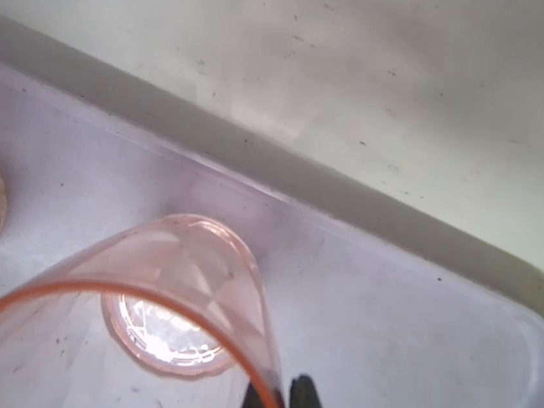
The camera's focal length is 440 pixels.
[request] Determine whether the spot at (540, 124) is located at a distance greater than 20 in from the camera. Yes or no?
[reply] no
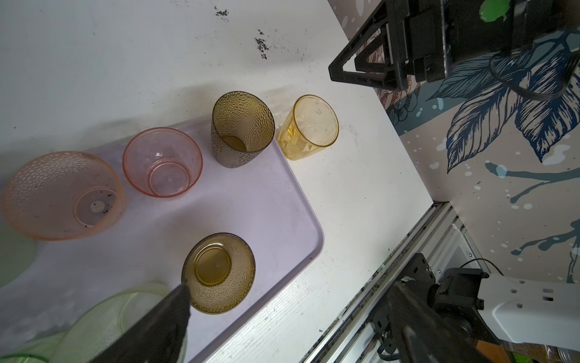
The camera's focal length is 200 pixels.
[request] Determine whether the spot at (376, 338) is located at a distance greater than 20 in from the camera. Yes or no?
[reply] no
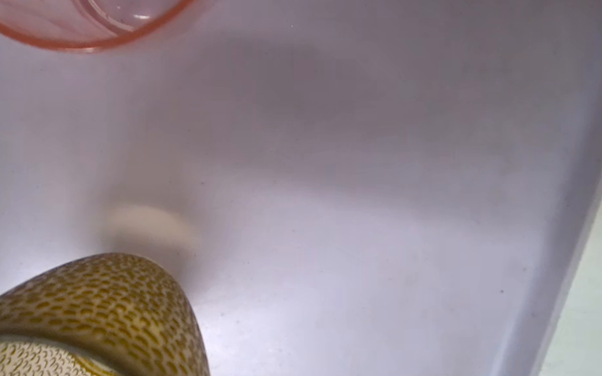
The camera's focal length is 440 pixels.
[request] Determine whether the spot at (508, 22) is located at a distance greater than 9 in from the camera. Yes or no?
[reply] no
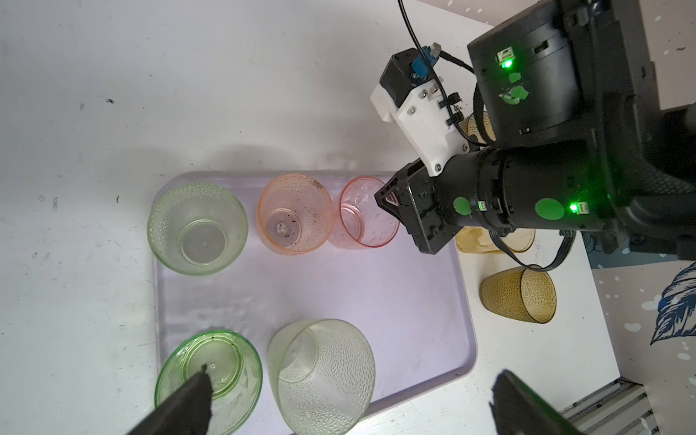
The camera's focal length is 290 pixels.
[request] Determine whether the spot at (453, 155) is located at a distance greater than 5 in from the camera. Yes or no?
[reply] yes
